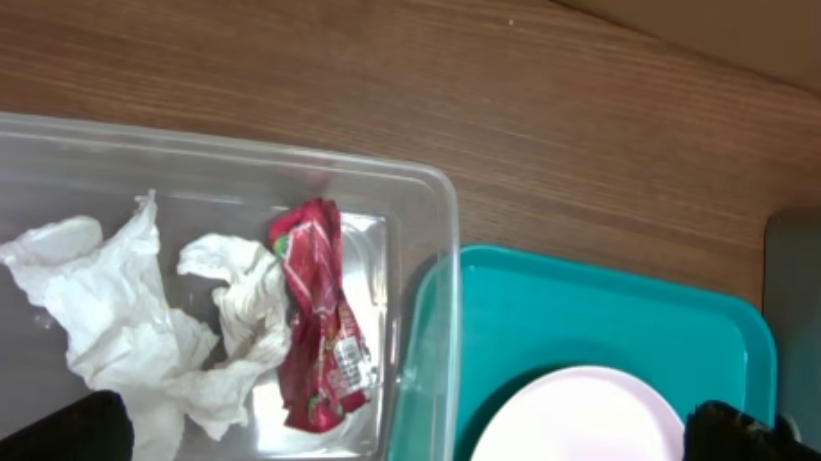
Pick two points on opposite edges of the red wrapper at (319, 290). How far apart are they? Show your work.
Real size ≈ 13.3 cm
Edge pixels: (313, 201), (329, 429)
Apparent size = √((329 - 313)² + (429 - 201)²) = 229 px
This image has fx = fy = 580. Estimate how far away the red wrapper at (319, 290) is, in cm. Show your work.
Depth = focal length × real size / apparent size = 580 × 13.3 / 229 = 33.7 cm
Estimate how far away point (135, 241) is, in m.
0.32
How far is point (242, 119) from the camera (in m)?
0.40
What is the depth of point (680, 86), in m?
0.50
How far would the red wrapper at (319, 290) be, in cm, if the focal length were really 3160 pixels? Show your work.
Depth = focal length × real size / apparent size = 3160 × 13.3 / 229 = 183.5 cm
